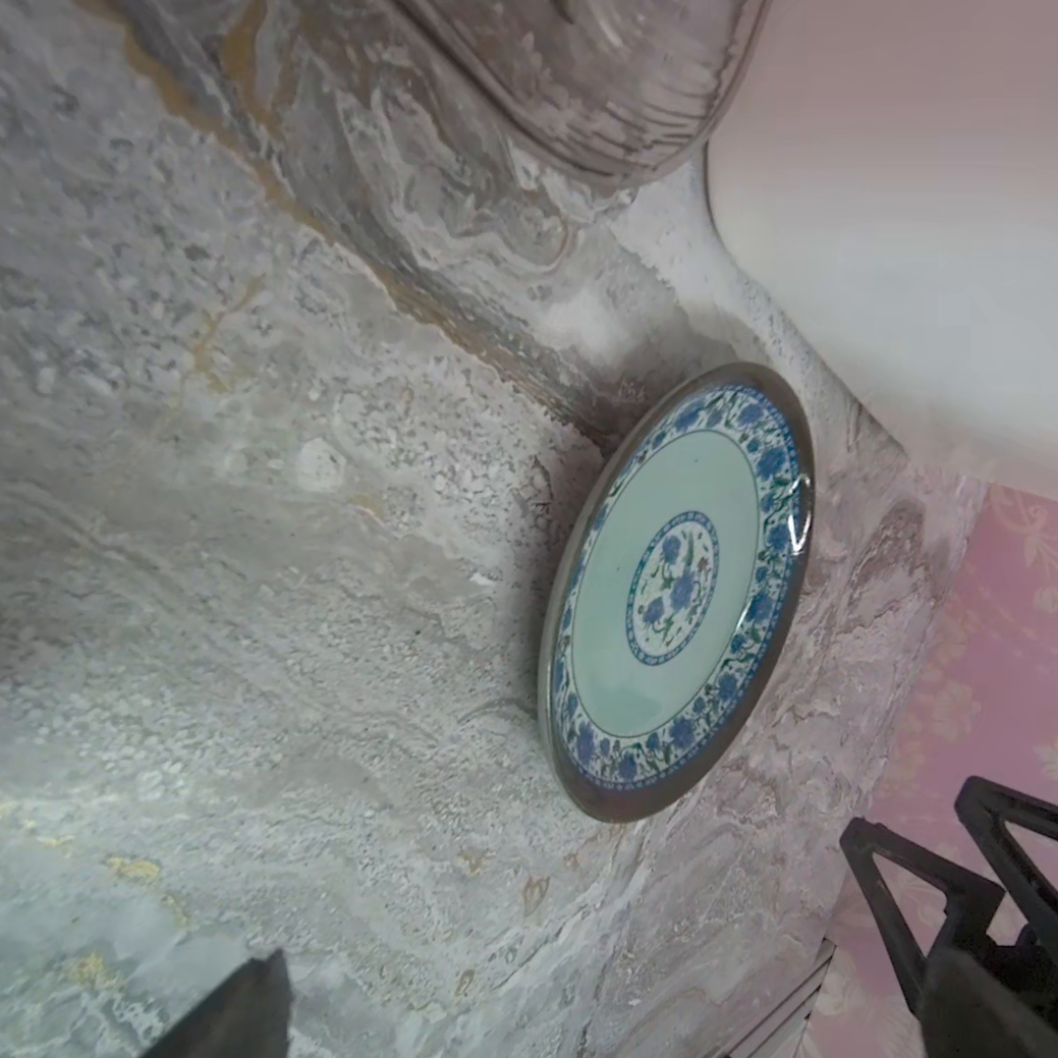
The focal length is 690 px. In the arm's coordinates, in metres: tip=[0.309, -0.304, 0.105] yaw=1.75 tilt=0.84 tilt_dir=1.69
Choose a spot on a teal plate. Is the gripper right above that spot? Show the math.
Teal plate: pixel (677, 588)
Going straight down, the gripper lands at: (276, 705)
Offset right in the image: about 0.140 m
Offset up in the image: about -0.027 m (measured in the arm's xy plane; from this camera angle, the point appears above the landing spot)
Image right, in the arm's axes = (cos(yaw), sin(yaw)) = (cos(1.75), sin(1.75)) = (-0.178, 0.984)
Image up, in the arm's axes = (-sin(yaw), cos(yaw)) = (-0.984, -0.178)
Move = offset right * image right + offset up * image up = 0.140 * (-0.178, 0.984) + (-0.027) * (-0.984, -0.178) = (0.002, 0.143) m
Target = tip + move = (0.309, -0.304) + (0.002, 0.143) = (0.311, -0.161) m
Distance to move = sqrt(0.002^2 + 0.143^2) = 0.143 m
Lined up (within 0.02 m)? 0.143 >= 0.02, so no
